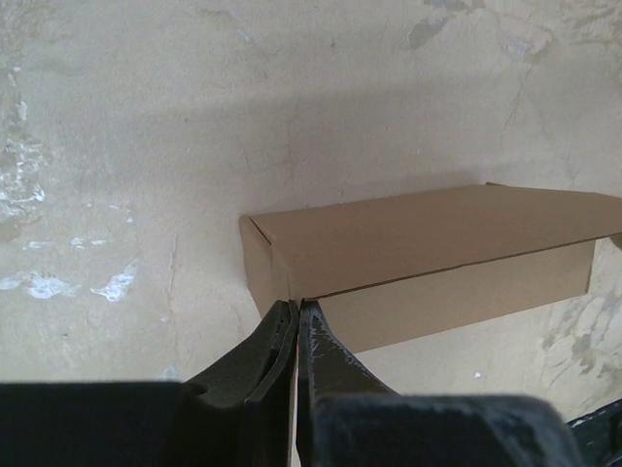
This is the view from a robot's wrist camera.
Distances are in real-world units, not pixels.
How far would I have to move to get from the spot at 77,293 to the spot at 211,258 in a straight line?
7.7 centimeters.

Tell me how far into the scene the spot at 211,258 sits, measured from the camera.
25.8 centimeters.

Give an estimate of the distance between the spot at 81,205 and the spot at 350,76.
17.3 centimeters.

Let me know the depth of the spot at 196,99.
23.5 centimeters.

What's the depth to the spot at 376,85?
26.6 centimeters.

